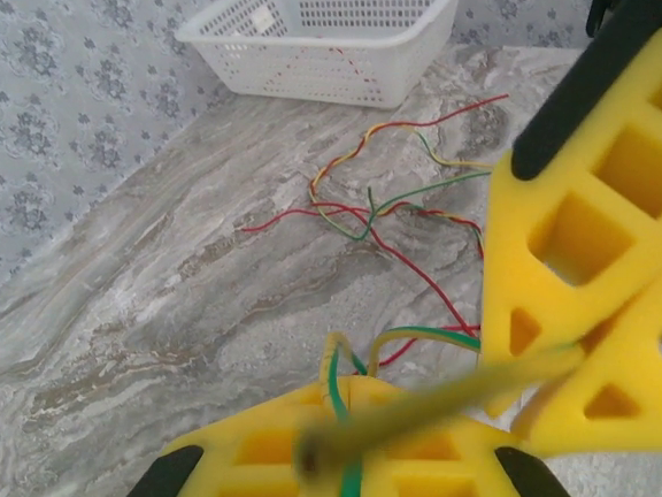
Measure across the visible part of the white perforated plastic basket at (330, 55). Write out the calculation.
Real size ≈ 35.9 cm
Opposite edges: (178, 31), (449, 31)
Size in pixels = 449 - 178 = 271 px
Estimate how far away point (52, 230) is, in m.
0.534
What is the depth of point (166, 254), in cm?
45.8
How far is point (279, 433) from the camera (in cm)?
7.0
